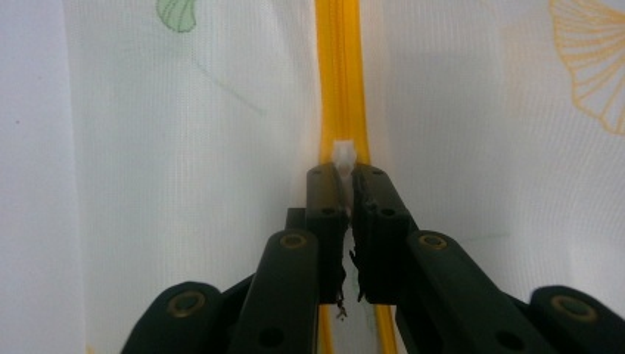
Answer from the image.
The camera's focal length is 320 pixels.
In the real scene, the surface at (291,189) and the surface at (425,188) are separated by six centimetres, point to point.
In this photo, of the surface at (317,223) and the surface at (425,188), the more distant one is the surface at (425,188).
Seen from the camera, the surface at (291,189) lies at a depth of ten centimetres.
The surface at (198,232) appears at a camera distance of eleven centimetres.
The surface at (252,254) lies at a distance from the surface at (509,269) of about ten centimetres.
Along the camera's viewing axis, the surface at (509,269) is thirteen centimetres out.
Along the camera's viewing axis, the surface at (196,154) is eleven centimetres out.
